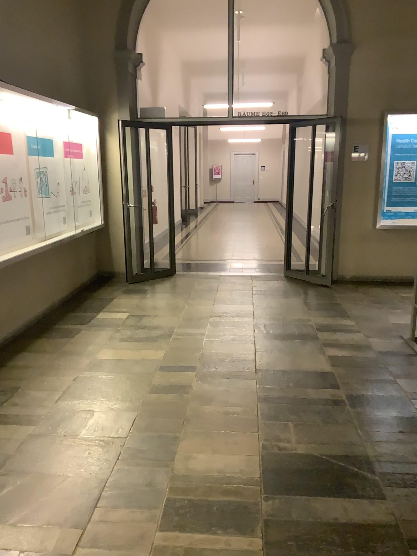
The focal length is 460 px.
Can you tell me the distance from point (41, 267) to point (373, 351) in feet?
10.6

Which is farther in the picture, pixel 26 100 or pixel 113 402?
pixel 26 100

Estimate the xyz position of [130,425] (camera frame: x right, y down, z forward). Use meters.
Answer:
(-0.47, 0.93, 2.78)

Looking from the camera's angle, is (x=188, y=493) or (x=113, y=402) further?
(x=113, y=402)

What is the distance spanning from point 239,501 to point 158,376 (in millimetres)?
1458

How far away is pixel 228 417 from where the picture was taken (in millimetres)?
2883

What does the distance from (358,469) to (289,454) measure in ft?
1.18

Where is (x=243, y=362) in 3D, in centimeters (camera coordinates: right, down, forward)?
(28, 73, 369)

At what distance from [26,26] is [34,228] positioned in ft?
6.11

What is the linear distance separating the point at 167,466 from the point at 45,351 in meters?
1.97

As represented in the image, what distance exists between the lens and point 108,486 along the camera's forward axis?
7.36ft

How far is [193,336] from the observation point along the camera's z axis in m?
4.25

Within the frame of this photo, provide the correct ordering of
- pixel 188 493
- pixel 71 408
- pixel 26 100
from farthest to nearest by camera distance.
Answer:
pixel 26 100 > pixel 71 408 > pixel 188 493

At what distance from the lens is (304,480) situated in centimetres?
228

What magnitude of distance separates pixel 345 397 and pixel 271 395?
491mm

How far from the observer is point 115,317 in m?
4.80

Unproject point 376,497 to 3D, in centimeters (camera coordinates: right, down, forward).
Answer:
(78, 105, 215)

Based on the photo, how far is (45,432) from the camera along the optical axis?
2.71m

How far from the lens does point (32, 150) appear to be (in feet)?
14.3

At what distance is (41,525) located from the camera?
78.9 inches

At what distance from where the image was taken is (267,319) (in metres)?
4.69

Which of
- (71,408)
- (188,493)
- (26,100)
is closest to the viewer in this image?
(188,493)
